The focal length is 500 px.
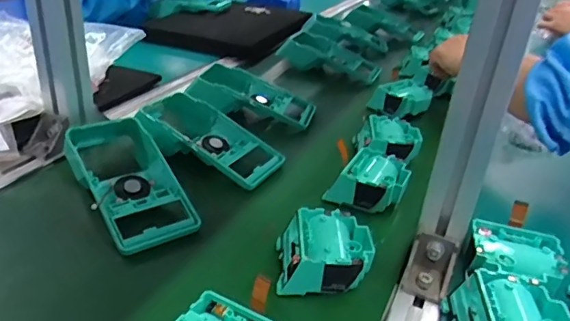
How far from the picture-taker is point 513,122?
2.214 feet

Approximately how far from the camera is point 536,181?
620 mm

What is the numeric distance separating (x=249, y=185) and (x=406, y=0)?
3.835 feet

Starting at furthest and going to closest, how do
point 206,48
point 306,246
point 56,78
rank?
point 206,48, point 56,78, point 306,246

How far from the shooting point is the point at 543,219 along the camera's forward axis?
0.62 metres

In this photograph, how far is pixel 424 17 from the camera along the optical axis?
1416 millimetres

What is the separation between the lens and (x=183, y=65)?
0.98m

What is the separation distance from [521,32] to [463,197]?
5.69 inches

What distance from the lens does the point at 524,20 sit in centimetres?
35.1

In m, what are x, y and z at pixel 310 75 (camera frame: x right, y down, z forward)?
(0.050, -0.166, 0.968)

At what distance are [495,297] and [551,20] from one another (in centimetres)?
113.2

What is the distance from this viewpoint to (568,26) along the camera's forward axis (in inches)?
50.84

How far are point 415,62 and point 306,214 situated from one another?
0.58 metres

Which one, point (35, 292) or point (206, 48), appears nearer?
point (35, 292)

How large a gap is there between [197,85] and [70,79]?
0.18 metres

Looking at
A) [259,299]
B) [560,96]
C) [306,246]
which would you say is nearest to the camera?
[259,299]

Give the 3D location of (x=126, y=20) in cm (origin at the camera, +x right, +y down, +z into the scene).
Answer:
(-38.4, -33.9, 119.8)

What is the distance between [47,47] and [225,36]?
0.63 metres

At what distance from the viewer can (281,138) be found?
718 mm

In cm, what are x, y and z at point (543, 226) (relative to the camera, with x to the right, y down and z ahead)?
(32.5, 8.3, 62.5)

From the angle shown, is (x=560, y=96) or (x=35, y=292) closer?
(x=560, y=96)

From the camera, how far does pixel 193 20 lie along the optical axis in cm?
115.4

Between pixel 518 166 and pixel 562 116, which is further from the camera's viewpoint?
pixel 518 166
